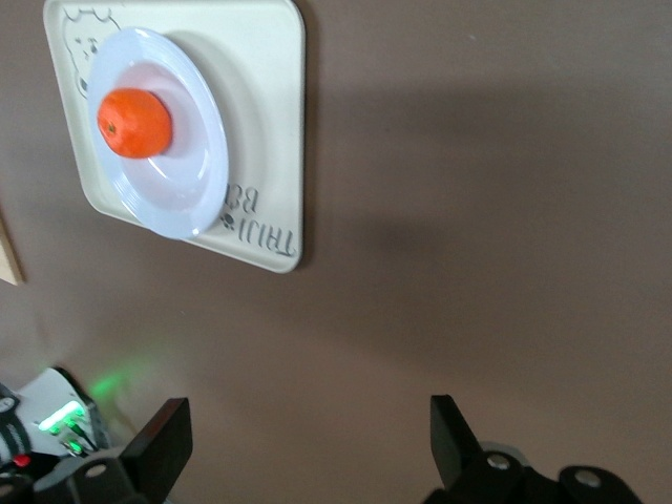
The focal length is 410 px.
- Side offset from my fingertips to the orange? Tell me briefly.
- From here, 19.8 cm left.
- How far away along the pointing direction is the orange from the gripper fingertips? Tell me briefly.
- About 27.6 cm along the axis.
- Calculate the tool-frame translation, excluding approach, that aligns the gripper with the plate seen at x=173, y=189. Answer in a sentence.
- It's 18.9 cm left and 9.9 cm up in the gripper's frame.
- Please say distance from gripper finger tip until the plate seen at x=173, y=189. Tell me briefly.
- About 41.2 cm straight-line.
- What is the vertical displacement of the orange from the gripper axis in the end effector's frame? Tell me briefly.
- 16.7 cm up in the wrist view.
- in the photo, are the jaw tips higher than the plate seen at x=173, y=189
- No.
